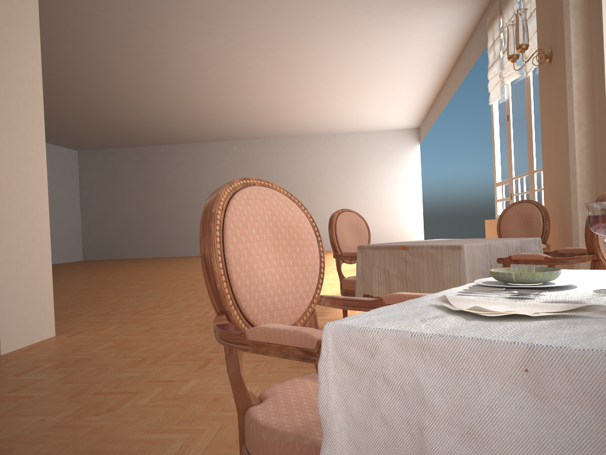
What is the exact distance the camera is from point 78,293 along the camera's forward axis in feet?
25.2

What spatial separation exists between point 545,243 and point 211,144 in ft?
52.6

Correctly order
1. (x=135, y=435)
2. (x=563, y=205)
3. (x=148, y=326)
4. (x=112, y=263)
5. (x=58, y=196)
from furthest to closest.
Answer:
(x=58, y=196) → (x=112, y=263) → (x=148, y=326) → (x=563, y=205) → (x=135, y=435)

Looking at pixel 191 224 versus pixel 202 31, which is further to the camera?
pixel 191 224

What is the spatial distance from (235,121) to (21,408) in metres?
13.5

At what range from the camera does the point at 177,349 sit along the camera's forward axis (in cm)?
365

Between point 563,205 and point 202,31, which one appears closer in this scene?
point 563,205

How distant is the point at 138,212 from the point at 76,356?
16028 millimetres

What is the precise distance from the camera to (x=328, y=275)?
866cm

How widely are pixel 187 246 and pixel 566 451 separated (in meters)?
18.7

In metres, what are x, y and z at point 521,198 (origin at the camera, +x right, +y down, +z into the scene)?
(2.63, -0.42, 6.31)

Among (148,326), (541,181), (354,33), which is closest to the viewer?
(148,326)

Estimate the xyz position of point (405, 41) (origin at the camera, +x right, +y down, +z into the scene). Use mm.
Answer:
(1800, -3384, 9254)

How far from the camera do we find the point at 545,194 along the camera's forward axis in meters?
3.99

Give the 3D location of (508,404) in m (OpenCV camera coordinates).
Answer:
(0.20, 0.17, 0.51)

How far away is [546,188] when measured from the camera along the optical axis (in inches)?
156

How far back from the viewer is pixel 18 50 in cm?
406

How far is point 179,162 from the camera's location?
1868cm

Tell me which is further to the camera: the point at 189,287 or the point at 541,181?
the point at 189,287

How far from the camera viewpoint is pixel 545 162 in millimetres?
3955

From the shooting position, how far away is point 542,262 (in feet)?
8.18

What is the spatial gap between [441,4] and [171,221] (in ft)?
43.4

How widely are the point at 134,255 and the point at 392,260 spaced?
1720 centimetres
